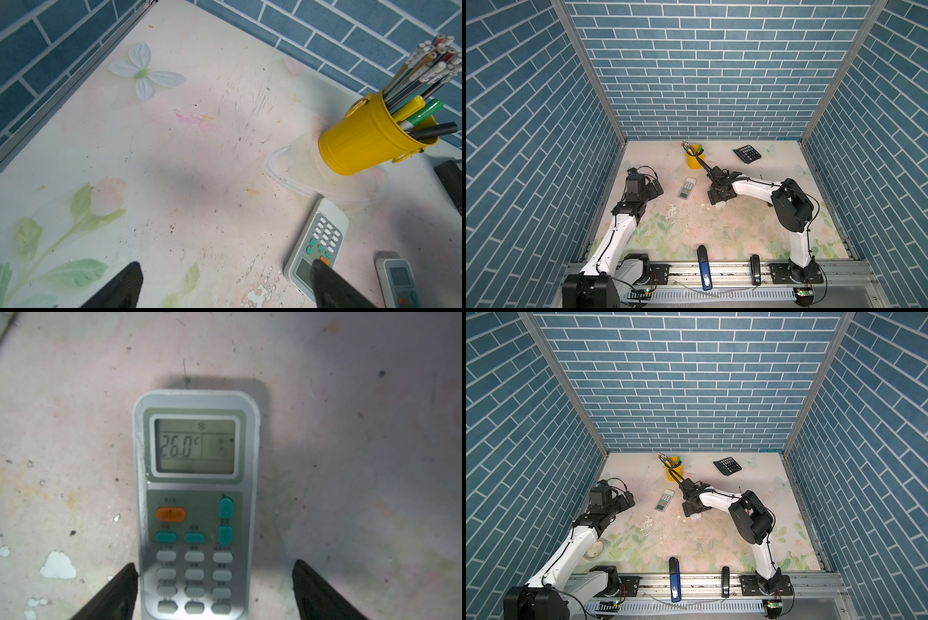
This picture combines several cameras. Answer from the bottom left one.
Along the gripper's pointing direction, how far is the fingertip plane from the remote control at <195, 495>, in millimeters? -> 8
From the end effector's own viewpoint, up or down to point at the remote control at <195, 495>? -> up
What lateral offset do the fingertips have to make up to be aligned with the remote control at <195, 495>, in millimeters? -> 7 to the left
